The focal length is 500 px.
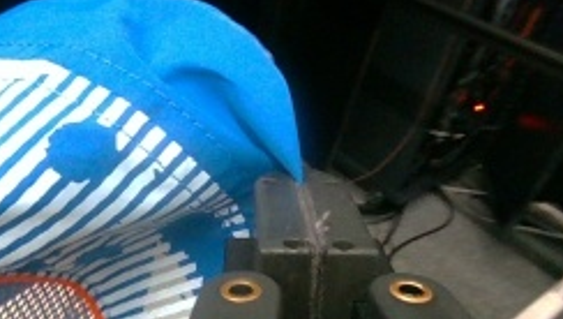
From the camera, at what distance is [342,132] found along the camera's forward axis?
173.7cm

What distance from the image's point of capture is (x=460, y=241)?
70.98 inches

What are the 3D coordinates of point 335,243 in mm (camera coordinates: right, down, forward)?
(9, 14, 85)

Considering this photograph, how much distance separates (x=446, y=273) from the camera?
163.1cm

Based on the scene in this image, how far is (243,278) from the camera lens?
7.8cm

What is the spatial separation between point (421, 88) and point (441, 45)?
0.140m

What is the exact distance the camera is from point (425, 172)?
190.7cm

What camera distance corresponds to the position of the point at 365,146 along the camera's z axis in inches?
66.45

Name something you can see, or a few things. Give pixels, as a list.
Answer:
- fabric (93,179)

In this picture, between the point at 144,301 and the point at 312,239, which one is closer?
the point at 312,239

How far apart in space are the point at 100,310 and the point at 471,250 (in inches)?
71.28

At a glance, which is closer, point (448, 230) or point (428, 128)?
point (428, 128)

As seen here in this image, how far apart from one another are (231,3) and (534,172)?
105.5 centimetres

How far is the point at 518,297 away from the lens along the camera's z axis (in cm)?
162.0

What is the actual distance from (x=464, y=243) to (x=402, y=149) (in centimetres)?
45.8

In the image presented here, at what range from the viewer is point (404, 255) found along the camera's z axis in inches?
65.65

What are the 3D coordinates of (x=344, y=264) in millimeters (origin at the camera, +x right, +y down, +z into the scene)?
(10, 17, 82)

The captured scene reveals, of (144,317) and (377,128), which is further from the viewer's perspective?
(377,128)
